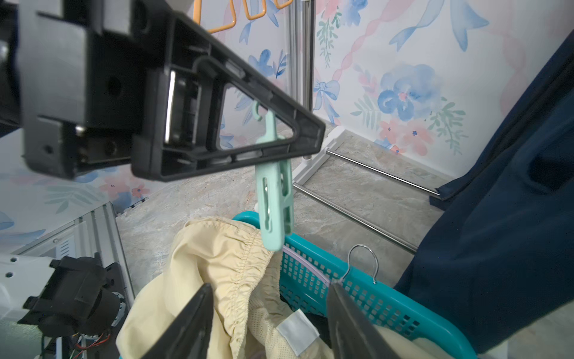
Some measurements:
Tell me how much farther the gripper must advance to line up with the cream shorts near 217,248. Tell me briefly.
Around 16.0 centimeters forward.
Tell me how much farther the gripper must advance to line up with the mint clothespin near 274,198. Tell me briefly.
Around 3.2 centimeters forward.
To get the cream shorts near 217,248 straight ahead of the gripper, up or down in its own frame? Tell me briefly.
Shift down.
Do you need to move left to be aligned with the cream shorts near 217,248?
yes
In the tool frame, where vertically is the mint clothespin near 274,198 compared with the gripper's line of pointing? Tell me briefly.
3.0 centimeters up in the tool frame.
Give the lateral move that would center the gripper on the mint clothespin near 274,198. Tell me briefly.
Around 0.1 centimeters to the left.
